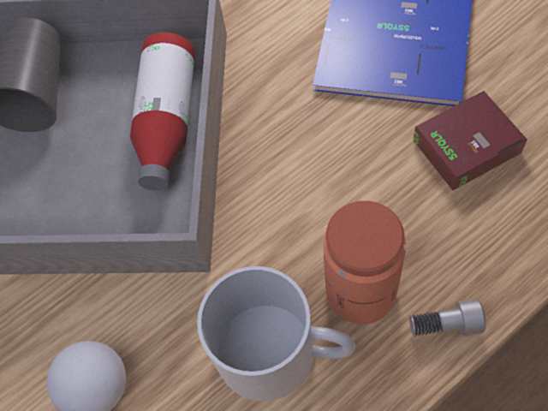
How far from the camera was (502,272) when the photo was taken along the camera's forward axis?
0.66m

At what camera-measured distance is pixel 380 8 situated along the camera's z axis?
80.2 centimetres

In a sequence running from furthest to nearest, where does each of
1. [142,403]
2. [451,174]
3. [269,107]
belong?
[269,107]
[451,174]
[142,403]

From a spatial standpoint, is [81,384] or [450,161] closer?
[81,384]

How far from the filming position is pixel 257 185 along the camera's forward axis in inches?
28.39

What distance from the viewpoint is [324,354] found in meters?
0.61

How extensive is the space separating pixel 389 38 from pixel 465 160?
183mm

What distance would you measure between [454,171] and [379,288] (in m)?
0.18

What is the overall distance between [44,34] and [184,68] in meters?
0.16

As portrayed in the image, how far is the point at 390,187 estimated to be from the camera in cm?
70.6

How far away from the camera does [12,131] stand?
777mm

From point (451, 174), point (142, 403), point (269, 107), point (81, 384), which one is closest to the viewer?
point (81, 384)

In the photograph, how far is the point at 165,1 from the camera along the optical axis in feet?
2.50

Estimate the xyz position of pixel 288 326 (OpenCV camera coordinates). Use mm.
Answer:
(13, 112, 644)

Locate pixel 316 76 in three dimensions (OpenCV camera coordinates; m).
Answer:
(0.047, -0.141, 0.765)

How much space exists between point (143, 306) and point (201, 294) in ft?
0.19

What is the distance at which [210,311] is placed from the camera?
0.59 metres

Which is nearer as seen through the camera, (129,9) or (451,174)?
(451,174)

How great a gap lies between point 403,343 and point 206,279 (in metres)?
0.20

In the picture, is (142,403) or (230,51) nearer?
(142,403)

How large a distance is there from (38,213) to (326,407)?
0.35 meters

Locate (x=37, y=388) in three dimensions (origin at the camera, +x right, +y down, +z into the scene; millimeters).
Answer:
(-218, 168, 642)

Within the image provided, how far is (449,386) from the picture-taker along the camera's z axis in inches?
24.05
